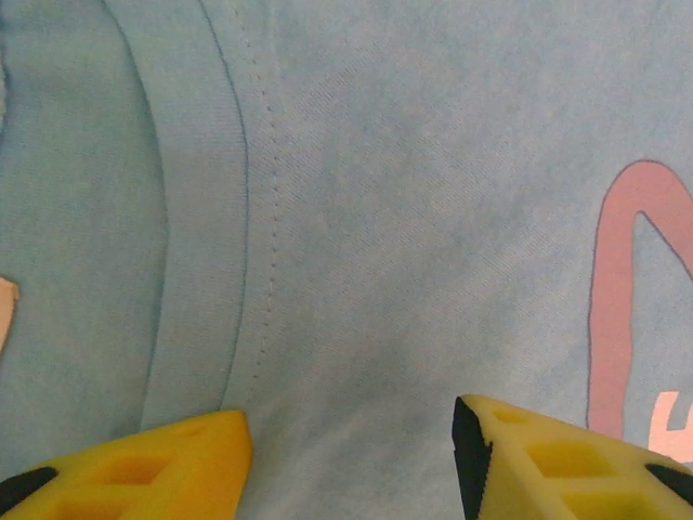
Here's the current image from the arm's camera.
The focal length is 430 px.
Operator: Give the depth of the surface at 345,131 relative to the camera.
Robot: 3.5 inches.
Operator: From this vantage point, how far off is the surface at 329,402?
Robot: 3.9 inches.
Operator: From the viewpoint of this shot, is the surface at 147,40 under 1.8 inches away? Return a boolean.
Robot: False
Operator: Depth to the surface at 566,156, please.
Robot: 4.0 inches.
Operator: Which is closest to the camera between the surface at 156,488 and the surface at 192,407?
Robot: The surface at 156,488.
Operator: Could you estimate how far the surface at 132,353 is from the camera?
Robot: 3.5 inches.
